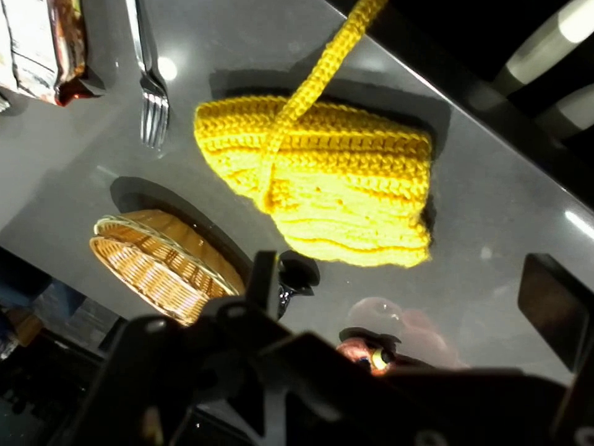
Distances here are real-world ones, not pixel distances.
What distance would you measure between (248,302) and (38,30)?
1.122 feet

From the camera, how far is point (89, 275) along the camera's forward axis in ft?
3.08

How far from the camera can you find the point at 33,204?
74.5 cm

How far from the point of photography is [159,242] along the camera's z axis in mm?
510

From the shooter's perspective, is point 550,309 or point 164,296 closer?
point 550,309

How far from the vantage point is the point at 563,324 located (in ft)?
0.43

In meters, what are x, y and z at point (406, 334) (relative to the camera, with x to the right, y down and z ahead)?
(0.139, 0.142, 0.570)

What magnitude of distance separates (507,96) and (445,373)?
0.36m

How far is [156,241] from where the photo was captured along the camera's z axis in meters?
0.51

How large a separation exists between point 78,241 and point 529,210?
2.367ft

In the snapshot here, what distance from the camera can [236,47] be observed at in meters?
0.33

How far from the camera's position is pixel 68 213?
0.71 meters

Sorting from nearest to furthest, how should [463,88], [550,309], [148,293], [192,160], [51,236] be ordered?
[550,309] → [463,88] → [192,160] → [148,293] → [51,236]

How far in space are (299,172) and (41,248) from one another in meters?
0.80

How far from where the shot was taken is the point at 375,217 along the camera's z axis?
0.34 metres

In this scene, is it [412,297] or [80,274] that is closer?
[412,297]

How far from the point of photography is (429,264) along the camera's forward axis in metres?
0.43

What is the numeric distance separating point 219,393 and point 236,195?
1.235 feet

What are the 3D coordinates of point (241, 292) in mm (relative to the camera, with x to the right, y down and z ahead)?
(-70, 87, 575)

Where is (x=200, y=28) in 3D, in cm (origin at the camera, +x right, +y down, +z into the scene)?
(-7.0, -14.1, 33.2)

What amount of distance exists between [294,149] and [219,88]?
10.1cm

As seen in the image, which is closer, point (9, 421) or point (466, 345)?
point (466, 345)

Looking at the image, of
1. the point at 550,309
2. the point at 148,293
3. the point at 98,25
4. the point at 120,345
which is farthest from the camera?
the point at 148,293
